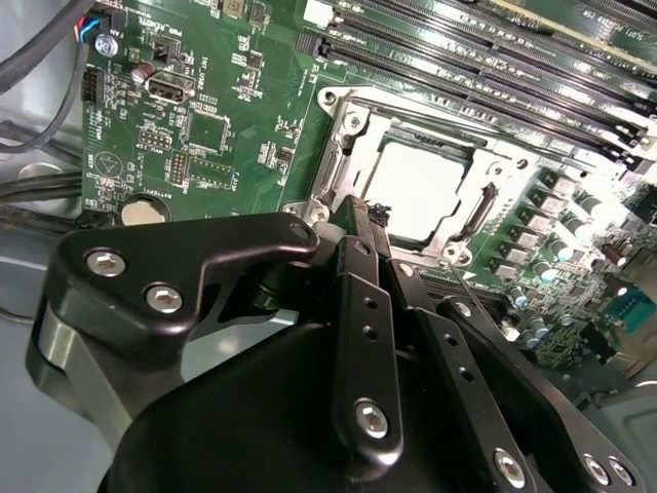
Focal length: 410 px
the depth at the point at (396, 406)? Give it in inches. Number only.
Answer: 3
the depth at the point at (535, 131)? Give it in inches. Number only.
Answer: 7
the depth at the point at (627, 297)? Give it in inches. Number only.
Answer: 9
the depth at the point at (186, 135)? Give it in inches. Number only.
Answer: 7
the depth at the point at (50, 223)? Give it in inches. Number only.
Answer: 8
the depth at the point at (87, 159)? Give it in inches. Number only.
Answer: 7
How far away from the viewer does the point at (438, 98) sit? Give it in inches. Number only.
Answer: 7
